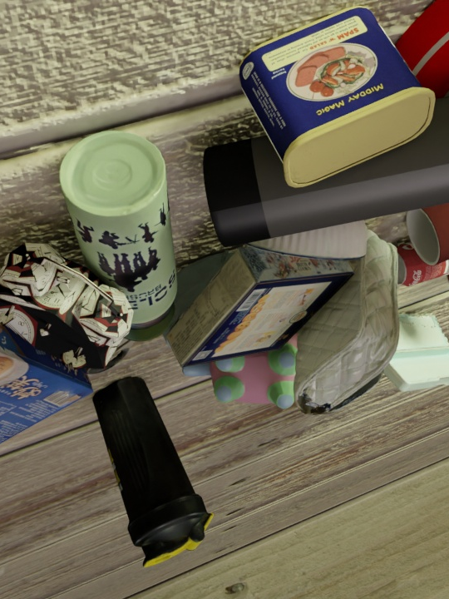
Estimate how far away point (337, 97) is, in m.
0.525
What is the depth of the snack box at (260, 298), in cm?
76.5
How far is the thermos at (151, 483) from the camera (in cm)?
94.1
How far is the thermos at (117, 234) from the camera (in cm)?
64.2
